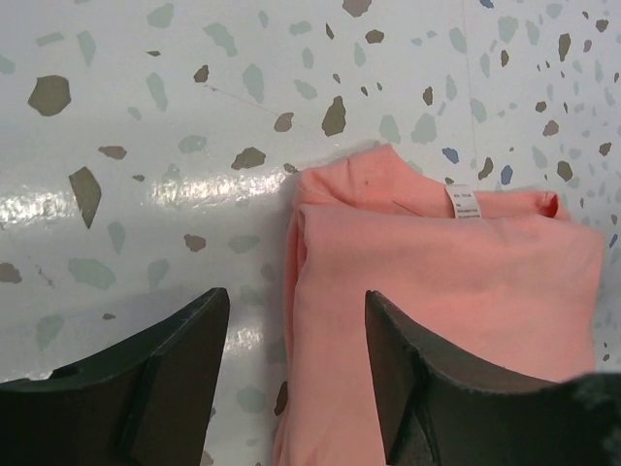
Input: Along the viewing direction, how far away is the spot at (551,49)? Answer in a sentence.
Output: I'd estimate 0.303 m.
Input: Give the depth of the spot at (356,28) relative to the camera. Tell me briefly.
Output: 0.227 m or so.
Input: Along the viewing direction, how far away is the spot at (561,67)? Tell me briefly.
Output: 0.309 m or so.
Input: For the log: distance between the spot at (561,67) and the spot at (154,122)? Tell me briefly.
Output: Best guess: 0.319 m.
